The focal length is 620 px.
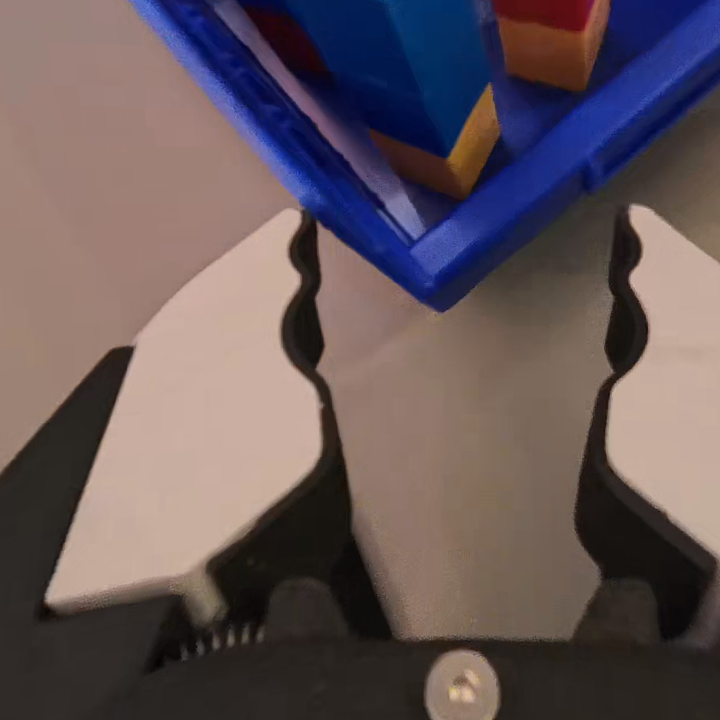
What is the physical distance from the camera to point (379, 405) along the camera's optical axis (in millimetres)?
229

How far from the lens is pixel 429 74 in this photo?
13.8 cm

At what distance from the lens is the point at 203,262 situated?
0.26m

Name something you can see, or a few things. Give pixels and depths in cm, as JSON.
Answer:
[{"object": "blue bin", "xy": [639, 107], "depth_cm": 14.2}]

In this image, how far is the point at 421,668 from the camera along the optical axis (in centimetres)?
5.5

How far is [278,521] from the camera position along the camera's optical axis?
0.236 ft

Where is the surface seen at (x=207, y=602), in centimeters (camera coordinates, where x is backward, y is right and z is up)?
(-6.9, -1.4, -2.3)

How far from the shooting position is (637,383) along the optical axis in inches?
3.10

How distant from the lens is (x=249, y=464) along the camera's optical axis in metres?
0.08

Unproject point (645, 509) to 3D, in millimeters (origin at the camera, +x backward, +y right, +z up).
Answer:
(-65, 31, -16)

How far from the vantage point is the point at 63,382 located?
0.894 feet
